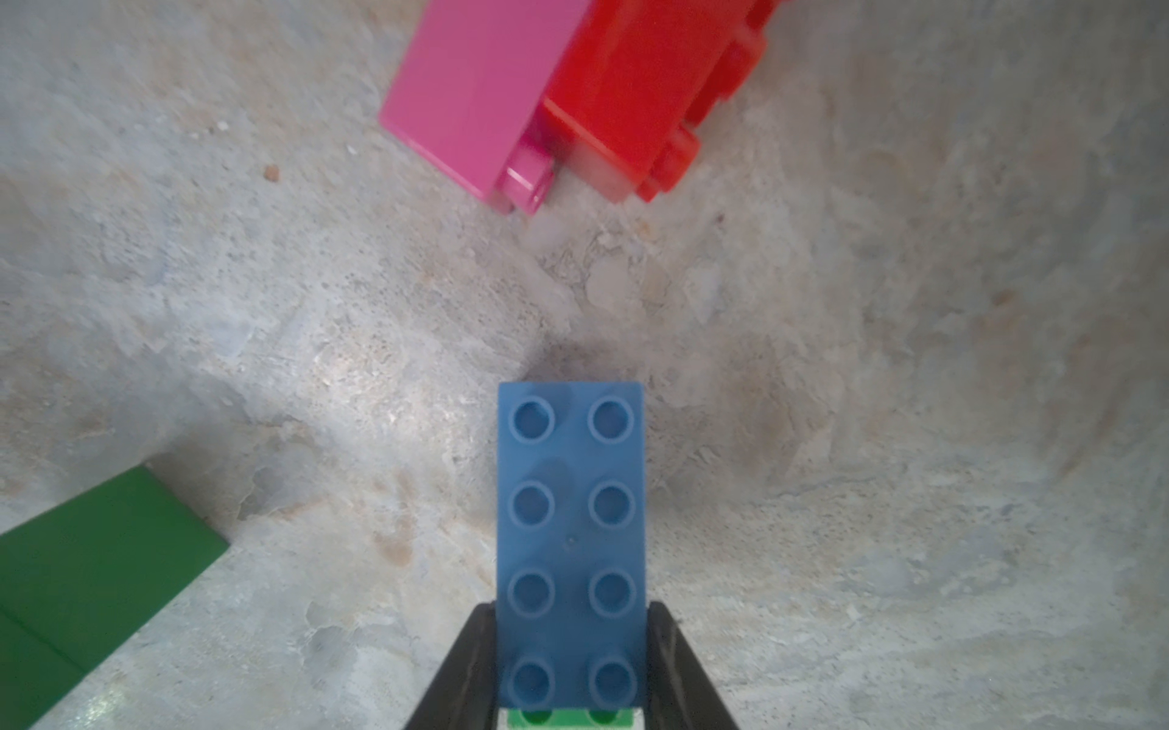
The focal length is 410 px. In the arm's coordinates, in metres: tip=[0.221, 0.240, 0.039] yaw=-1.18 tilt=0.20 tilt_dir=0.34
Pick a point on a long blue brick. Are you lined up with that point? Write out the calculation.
Long blue brick: at (572, 505)
Where the gripper would land: (570, 618)
Offset right in the picture ≈ 0.000 m
Offset up in the picture ≈ 0.025 m
Picture right, in the arm's axes = (cos(yaw), sin(yaw)) = (cos(-1.18), sin(-1.18)) = (0.381, -0.925)
Picture up, in the arm's axes = (-sin(yaw), cos(yaw)) = (0.925, 0.381)
Move = offset right × picture right + offset up × picture up = 0.000 × (0.381, -0.925) + 0.025 × (0.925, 0.381) = (0.023, 0.010) m
Goal = tip + move = (0.221, 0.240) + (0.023, 0.010) = (0.244, 0.250) m
Distance to move = √(0.023² + 0.010²) = 0.025 m
Lined up (within 0.02 m)? 0.025 ≥ 0.02, so no
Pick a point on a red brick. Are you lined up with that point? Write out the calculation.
Red brick: at (639, 94)
Where the gripper would land: (570, 618)
Offset right in the picture ≈ 0.011 m
Offset up in the picture ≈ 0.097 m
Picture right, in the arm's axes = (cos(yaw), sin(yaw)) = (cos(-1.18), sin(-1.18)) = (0.381, -0.925)
Picture up, in the arm's axes = (-sin(yaw), cos(yaw)) = (0.925, 0.381)
Move = offset right × picture right + offset up × picture up = 0.011 × (0.381, -0.925) + 0.097 × (0.925, 0.381) = (0.094, 0.027) m
Goal = tip + move = (0.221, 0.240) + (0.094, 0.027) = (0.315, 0.267) m
Distance to move = √(0.094² + 0.027²) = 0.098 m
Lined up (within 0.02 m)? 0.098 ≥ 0.02, so no
